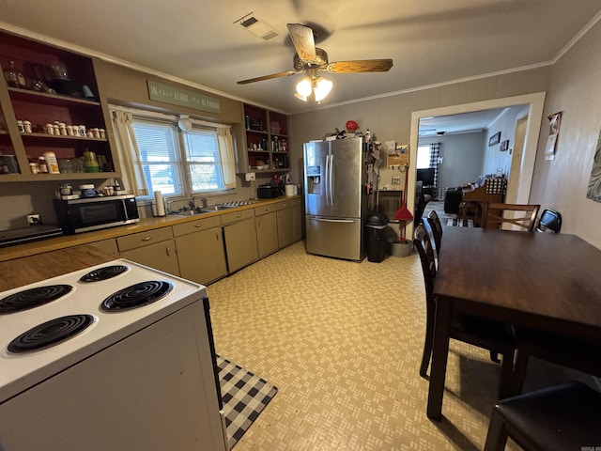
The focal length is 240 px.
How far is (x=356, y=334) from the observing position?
1.96 metres

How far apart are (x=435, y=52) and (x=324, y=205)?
204 cm

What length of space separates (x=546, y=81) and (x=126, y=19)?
4039 mm

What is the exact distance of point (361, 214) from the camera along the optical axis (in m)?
3.30

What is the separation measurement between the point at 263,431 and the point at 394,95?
4.02 m

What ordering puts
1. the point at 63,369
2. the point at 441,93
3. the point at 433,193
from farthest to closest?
the point at 433,193, the point at 441,93, the point at 63,369

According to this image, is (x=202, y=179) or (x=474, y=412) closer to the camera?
(x=474, y=412)

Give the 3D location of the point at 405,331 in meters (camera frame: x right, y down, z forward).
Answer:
(0.86, 0.87, 1.97)

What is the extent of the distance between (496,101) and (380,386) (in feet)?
11.2

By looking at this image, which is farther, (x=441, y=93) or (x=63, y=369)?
(x=441, y=93)

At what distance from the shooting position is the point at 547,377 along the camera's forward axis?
57.9 inches

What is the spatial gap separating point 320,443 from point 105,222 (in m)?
2.33

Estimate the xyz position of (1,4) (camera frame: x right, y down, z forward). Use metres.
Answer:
(-1.81, -1.34, 1.46)

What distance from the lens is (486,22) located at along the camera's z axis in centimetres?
184

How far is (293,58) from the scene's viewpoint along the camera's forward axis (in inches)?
88.7

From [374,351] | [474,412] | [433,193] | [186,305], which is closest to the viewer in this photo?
[186,305]

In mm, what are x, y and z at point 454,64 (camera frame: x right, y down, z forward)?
(1649, -1730, 2578)

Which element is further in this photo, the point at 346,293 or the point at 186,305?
the point at 346,293

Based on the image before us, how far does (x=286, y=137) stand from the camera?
14.7ft

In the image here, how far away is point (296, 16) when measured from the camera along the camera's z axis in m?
1.69

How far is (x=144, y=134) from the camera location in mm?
2746

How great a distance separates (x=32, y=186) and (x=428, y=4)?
3341 millimetres

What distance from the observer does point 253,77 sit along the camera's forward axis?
2760 mm
